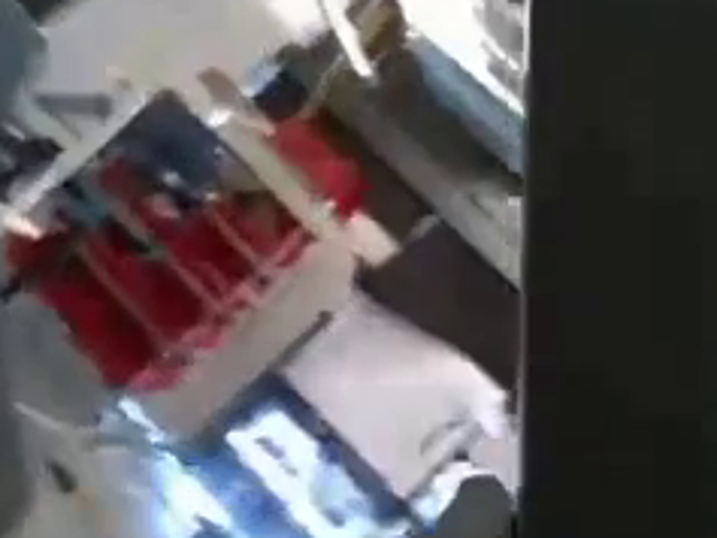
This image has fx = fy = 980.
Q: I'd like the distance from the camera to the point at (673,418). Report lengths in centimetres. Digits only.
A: 7.6
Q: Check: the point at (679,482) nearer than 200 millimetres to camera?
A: Yes
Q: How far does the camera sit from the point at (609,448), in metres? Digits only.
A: 0.078
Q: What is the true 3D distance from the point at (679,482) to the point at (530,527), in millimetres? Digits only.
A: 13
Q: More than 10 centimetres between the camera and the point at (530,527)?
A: No
